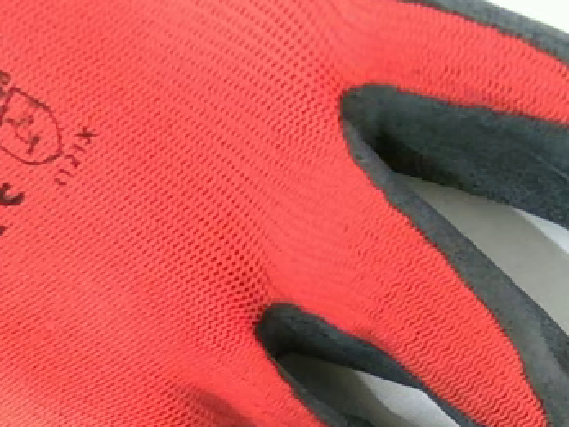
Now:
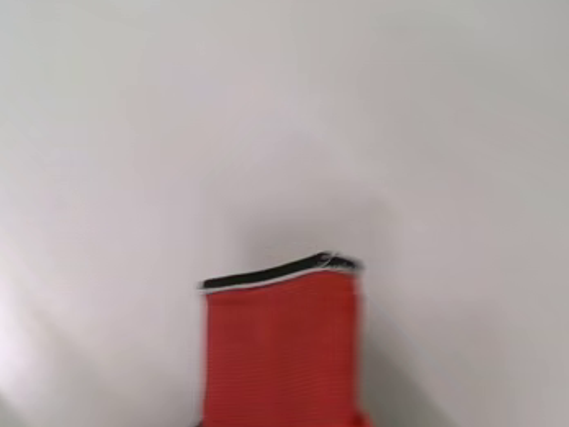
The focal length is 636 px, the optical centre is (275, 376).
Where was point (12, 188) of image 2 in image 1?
out of view
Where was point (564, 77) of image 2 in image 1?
out of view
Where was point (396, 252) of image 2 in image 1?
out of view
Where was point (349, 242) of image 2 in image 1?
out of view
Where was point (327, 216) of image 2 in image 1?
out of view
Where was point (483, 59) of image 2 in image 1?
out of view
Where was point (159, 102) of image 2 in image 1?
out of view
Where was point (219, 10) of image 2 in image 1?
out of view
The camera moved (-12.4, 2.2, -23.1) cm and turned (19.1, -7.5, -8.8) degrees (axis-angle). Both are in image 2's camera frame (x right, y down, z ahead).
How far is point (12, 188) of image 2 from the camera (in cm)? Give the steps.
In image 1: out of view, so can't triangulate
Estimated depth ≈ 40.6 cm
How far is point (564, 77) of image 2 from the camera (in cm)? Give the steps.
In image 1: out of view, so can't triangulate
Estimated depth ≈ 29.9 cm
